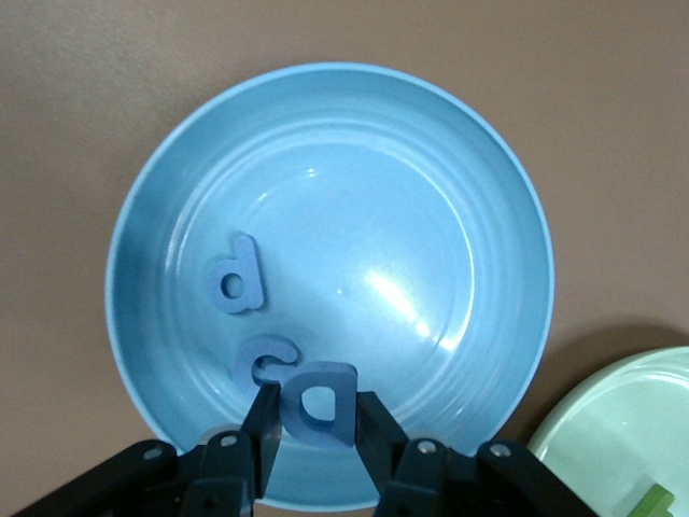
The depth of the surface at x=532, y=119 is 22 centimetres.
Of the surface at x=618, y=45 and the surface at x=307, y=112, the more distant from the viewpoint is the surface at x=618, y=45.
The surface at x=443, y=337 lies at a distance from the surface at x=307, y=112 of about 13 centimetres.
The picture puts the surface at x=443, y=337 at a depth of 22 centimetres.
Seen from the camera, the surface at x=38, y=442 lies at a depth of 19 centimetres.
